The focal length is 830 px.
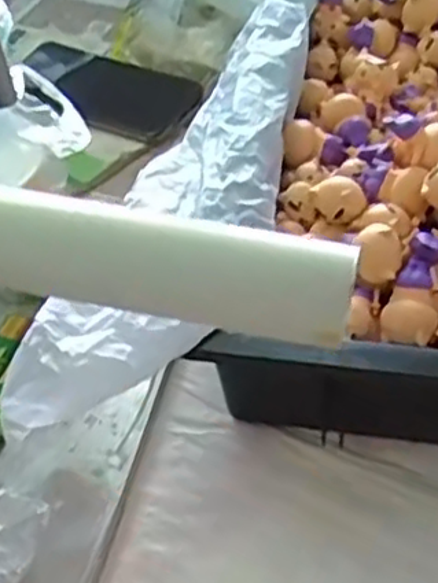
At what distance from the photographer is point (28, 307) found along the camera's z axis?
53.7 centimetres

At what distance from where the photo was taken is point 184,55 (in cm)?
70.4

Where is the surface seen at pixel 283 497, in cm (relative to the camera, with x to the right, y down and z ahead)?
(3.5, 11.1, 44.0)

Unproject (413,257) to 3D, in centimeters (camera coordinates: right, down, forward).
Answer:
(10.2, -1.8, 43.0)

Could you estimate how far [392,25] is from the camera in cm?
62.6

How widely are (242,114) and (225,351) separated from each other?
0.175 metres

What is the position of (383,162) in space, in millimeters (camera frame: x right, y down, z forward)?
(96, -75, 484)

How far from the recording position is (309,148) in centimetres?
53.5

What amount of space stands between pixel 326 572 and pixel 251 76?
30.4 cm

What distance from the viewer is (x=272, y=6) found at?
584 mm

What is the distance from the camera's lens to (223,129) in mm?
502

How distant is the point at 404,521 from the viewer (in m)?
0.427

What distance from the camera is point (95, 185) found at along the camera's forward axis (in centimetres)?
64.2

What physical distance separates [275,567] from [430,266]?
17.5cm

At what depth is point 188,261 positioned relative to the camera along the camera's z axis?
0.157 metres
